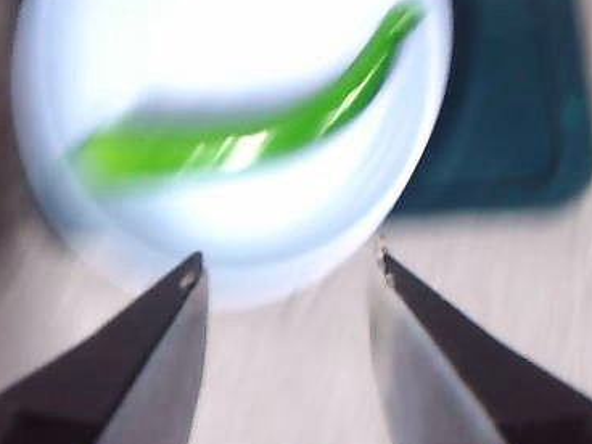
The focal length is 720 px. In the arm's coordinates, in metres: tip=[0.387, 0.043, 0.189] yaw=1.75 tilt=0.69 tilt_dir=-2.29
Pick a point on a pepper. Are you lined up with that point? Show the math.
Pepper: at (243, 134)
Going straight down, the gripper lands at: (492, 274)
Gap right in the picture ≈ -0.088 m
Gap up in the picture ≈ 0.054 m
Picture right, in the arm's axes = (cos(yaw), sin(yaw)) = (cos(1.75), sin(1.75)) = (-0.178, 0.984)
Picture up, in the arm's axes = (-sin(yaw), cos(yaw)) = (-0.984, -0.178)
Move = gap right * picture right + gap up * picture up = -0.088 * (-0.178, 0.984) + 0.054 * (-0.984, -0.178) = (-0.037, -0.096) m
Goal = tip + move = (0.387, 0.043) + (-0.037, -0.096) = (0.350, -0.053) m
Length of the move = sqrt((-0.037)^2 + (-0.096)^2) = 0.103 m
Lined up (within 0.02 m)? 0.103 >= 0.02, so no
